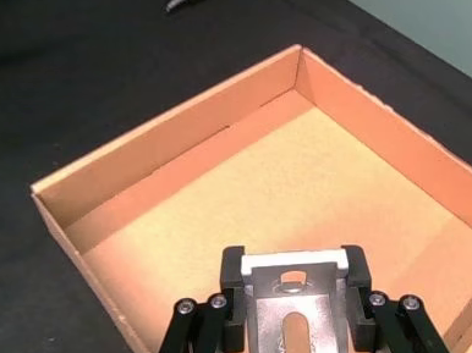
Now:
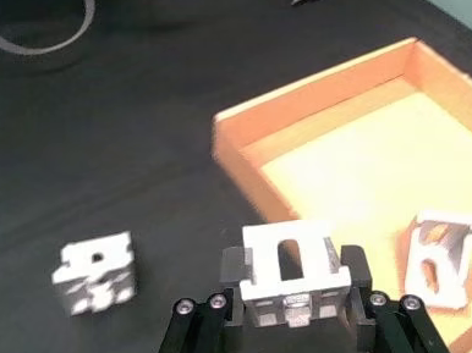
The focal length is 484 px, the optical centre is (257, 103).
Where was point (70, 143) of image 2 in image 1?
out of view
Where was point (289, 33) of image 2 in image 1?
[160, 49]
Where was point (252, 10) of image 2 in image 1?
[117, 24]
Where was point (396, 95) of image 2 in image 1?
[290, 113]
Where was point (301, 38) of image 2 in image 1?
[175, 53]
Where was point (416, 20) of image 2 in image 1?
[314, 14]
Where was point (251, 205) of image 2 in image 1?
[89, 297]
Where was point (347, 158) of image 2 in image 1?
[221, 208]
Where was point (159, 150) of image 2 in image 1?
out of view
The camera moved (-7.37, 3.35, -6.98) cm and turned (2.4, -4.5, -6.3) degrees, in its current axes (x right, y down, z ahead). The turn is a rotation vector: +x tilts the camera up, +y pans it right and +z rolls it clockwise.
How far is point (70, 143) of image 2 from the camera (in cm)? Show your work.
In image 1: out of view, so can't triangulate
Estimated depth ≈ 33.7 cm
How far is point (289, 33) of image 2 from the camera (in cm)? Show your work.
In image 1: (160, 49)
Lens distortion: small
Corrected for the turn = (160, 49) rotated by (-2.4, 4.5, 6.3) degrees = (205, 62)
Disparity in x = 205 − 289 = -84 px
Pixels from centre = 205 − 257 = -52 px
Depth = (focal length × move right − pixels from centre × move ahead) / disparity = (484 × (-7.37) − (-52) × (-6.98)) / (-84) = (-3567.08 − 362.96) / (-84) = -3930.04 / (-84) = 46.8 cm
